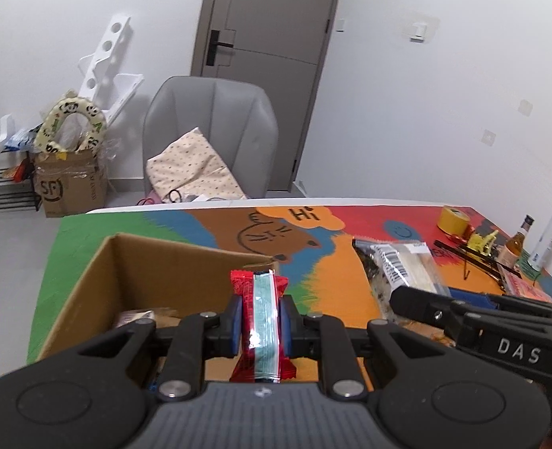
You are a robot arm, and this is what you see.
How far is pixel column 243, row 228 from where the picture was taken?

Close to 47.9 cm.

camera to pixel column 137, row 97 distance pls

Roughly 154.6 cm.

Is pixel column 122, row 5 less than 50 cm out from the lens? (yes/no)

no

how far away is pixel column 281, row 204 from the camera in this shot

58.2 cm, roughly.

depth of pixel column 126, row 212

Around 44.7 cm.

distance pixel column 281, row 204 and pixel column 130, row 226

Straight line: 28.8 cm.

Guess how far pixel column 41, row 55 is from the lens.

111.5 cm.

